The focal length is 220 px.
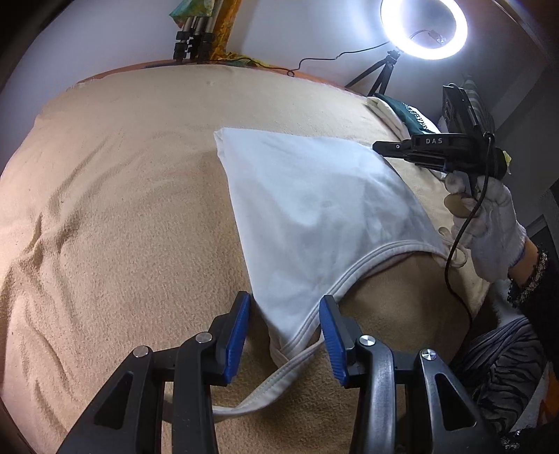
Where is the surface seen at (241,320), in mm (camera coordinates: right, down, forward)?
(-19, 37, 96)

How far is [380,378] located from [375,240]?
13.1 centimetres

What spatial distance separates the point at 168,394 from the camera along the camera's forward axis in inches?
3.37

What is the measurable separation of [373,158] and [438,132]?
0.475 m

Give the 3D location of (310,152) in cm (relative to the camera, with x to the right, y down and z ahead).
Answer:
(2.7, -8.9, 19.9)

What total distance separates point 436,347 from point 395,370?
0.535 ft

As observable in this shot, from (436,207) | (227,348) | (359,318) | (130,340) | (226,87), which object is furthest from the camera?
(436,207)

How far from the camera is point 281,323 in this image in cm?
12.0

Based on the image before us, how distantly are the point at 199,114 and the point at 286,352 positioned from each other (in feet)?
0.820

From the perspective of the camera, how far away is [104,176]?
0.427ft

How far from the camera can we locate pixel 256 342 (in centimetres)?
11.8

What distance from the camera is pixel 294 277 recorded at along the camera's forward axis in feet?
0.442

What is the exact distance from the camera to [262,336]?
4.74 inches

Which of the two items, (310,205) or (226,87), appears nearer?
(310,205)

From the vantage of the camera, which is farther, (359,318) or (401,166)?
(401,166)

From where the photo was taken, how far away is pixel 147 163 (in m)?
0.151

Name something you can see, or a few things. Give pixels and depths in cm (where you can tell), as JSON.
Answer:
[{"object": "tan blanket", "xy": [122, 209], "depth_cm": 12.6}, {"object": "ring light", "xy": [424, 29]}, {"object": "loose strap", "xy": [265, 384], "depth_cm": 9.6}]

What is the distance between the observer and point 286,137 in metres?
0.201
